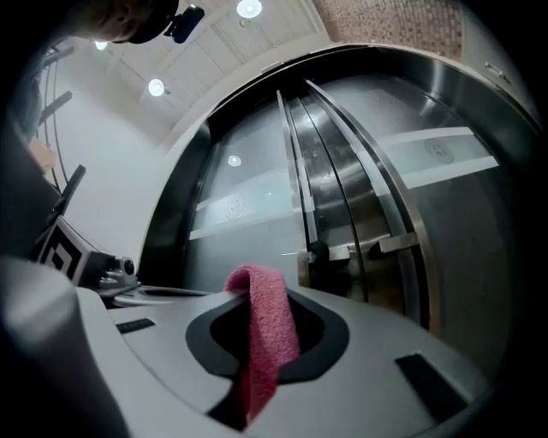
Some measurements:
> Between pixel <347, 172> and pixel <203, 138>, which is nearer the lens?
Pixel <347, 172>, it seems.
> Between pixel <231, 263> and pixel <385, 283>, which is nearer the lens?
Pixel <385, 283>, it seems.
> Between pixel <301, 264> and pixel <282, 106>, which is nearer the lens?
Pixel <301, 264>, it seems.
> Estimate the camera's range to pixel <310, 256>.
Depth: 23.7 cm.
